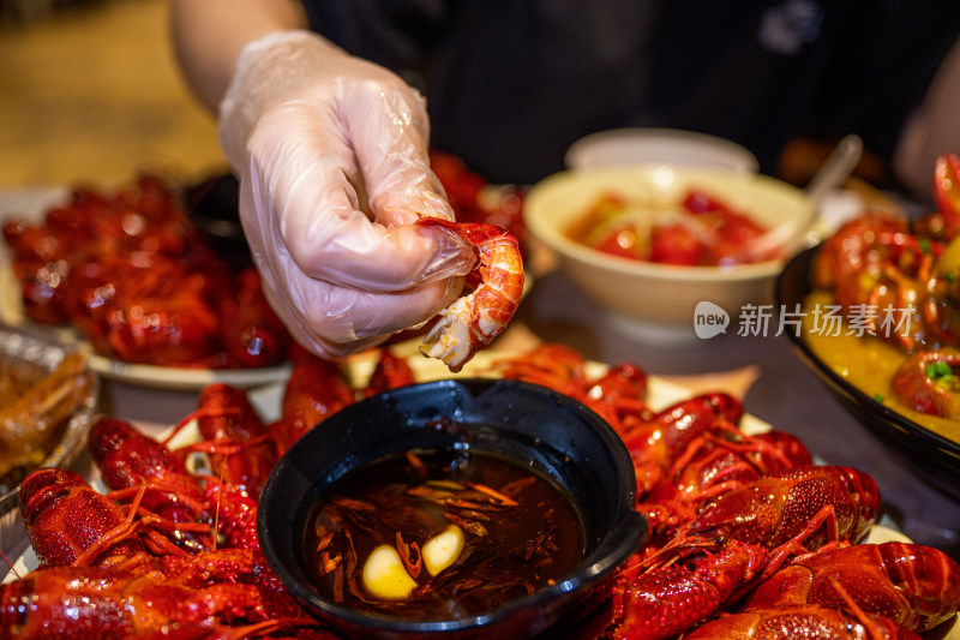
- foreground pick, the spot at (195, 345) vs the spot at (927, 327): the spot at (927, 327)
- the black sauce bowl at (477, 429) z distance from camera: 310mm
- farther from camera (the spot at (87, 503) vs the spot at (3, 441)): the spot at (3, 441)
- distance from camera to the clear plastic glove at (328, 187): 279mm
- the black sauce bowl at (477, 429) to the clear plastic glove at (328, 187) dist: 94mm
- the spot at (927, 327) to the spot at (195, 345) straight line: 293mm
